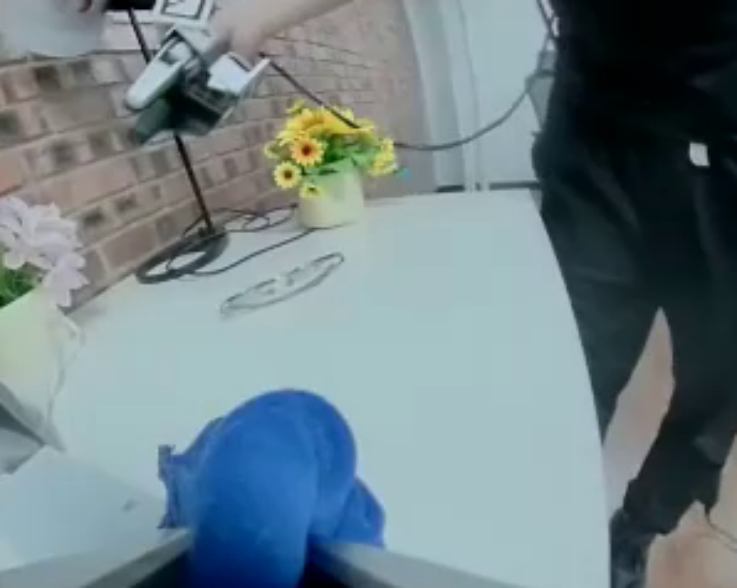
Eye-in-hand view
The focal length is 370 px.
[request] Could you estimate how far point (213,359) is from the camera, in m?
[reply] I'd say 0.274 metres.
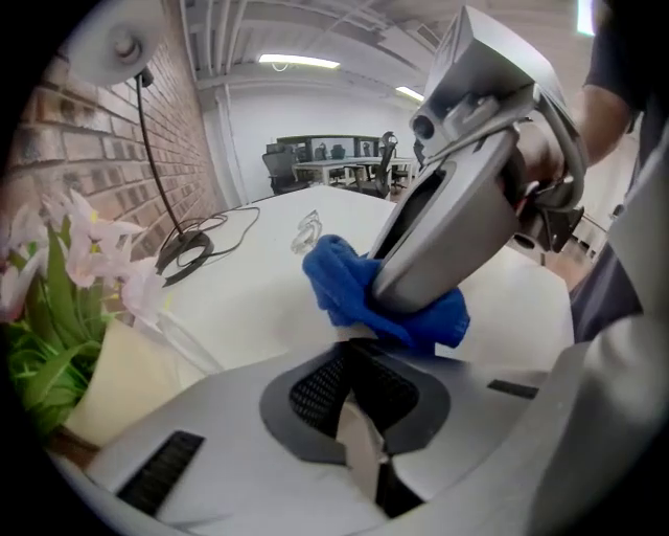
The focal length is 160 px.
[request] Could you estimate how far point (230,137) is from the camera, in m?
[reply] I'd say 2.055 metres.
